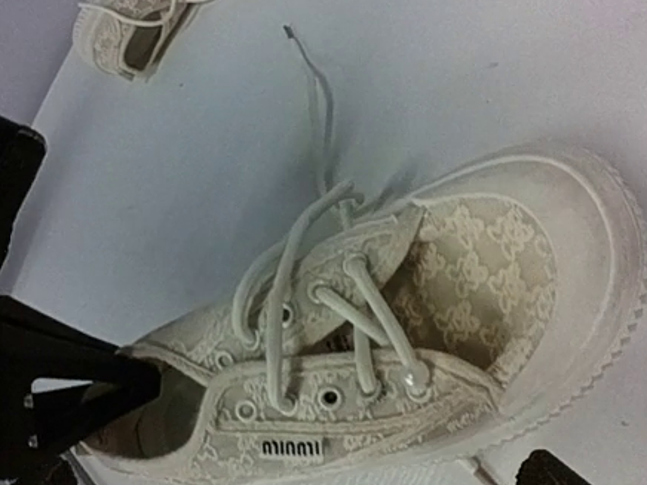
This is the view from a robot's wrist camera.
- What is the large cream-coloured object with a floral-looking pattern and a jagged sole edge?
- A lace-up shoe
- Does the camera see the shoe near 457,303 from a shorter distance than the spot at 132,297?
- Yes
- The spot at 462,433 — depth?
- Its depth is about 16.9 cm.
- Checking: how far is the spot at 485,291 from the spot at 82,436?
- That's roughly 17.0 cm.
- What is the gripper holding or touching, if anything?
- The heel end of the shoe
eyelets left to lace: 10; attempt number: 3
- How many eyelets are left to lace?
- 10 eyelets
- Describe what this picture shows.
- A cream patterned lace-up shoe lies on a pale surface with a black gripper at its heel end, and part of a similar shoe is visible in the top left corner.
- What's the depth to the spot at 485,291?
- Roughly 17.3 cm.
